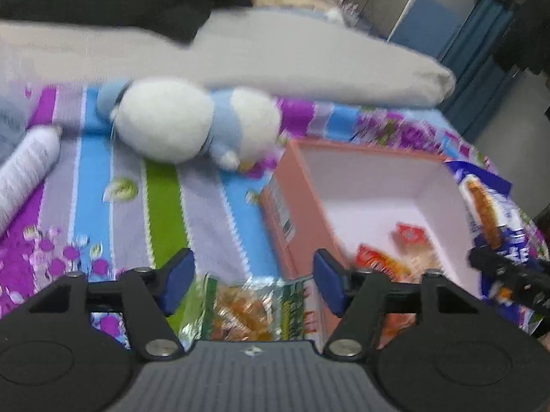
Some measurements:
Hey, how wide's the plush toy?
10.4 cm
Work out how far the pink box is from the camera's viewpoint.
47.6 cm
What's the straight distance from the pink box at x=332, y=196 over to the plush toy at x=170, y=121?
26.8 cm
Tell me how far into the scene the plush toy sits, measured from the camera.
36.3 cm
